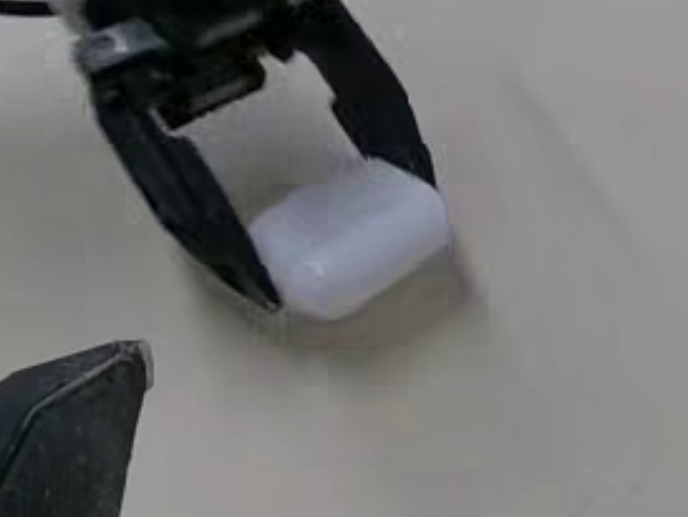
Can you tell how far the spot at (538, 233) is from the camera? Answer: 31.8 centimeters
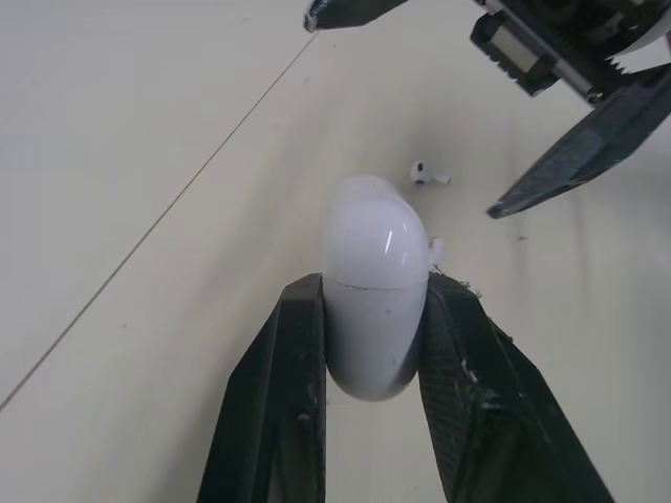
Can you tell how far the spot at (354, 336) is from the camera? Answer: 7.6 centimeters
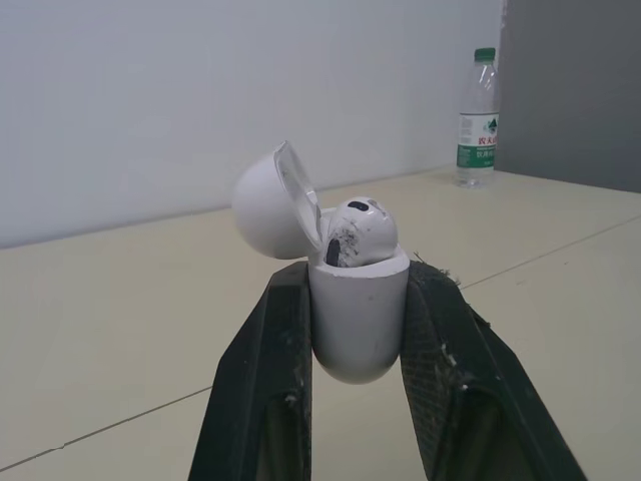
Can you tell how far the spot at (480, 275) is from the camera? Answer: 37.5 centimeters
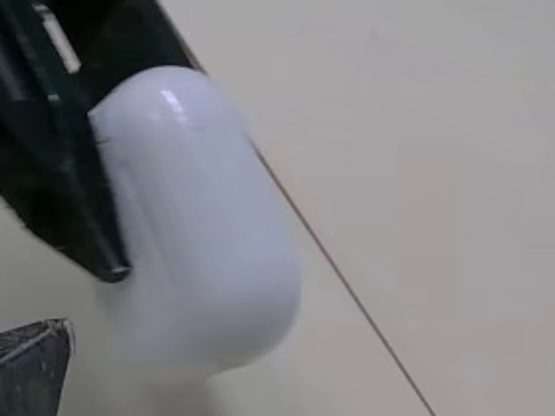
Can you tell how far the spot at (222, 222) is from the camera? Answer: 12.2 centimeters
